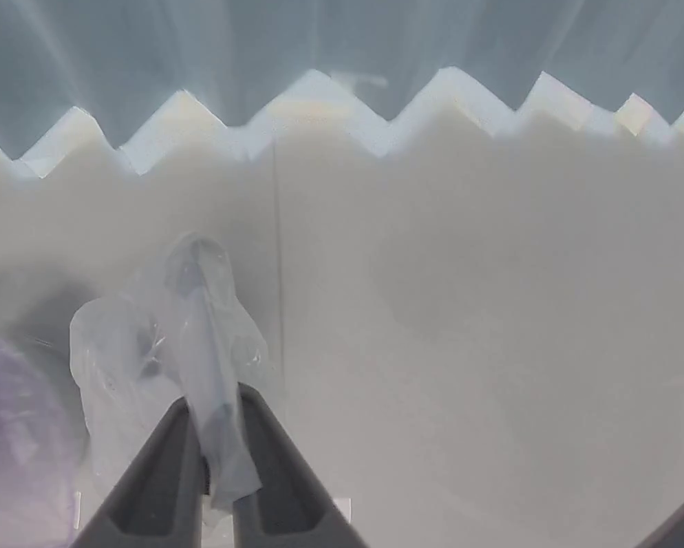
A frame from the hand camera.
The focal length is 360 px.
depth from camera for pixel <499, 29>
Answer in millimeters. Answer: 416 mm.
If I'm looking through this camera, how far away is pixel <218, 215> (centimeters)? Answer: 43.7 cm.
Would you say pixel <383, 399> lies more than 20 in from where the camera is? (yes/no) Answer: No.
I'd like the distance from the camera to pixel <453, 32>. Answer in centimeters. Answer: 43.3 cm.
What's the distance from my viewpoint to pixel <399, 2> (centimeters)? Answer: 32.4 cm.
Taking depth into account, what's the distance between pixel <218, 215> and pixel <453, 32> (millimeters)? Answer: 409 mm.
